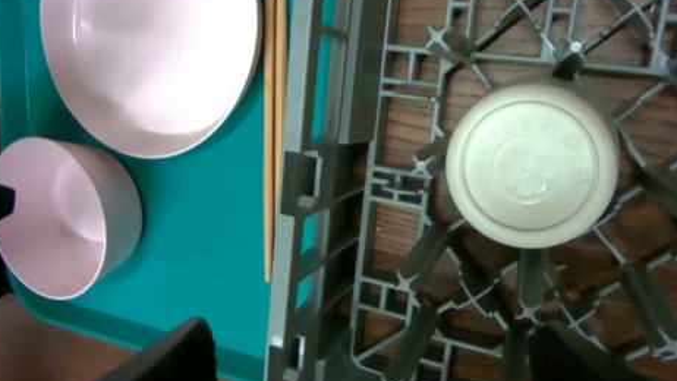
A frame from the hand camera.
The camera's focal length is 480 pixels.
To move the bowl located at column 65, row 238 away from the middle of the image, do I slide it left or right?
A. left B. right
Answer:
A. left
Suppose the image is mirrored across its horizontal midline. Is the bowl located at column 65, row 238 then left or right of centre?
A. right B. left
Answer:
B. left
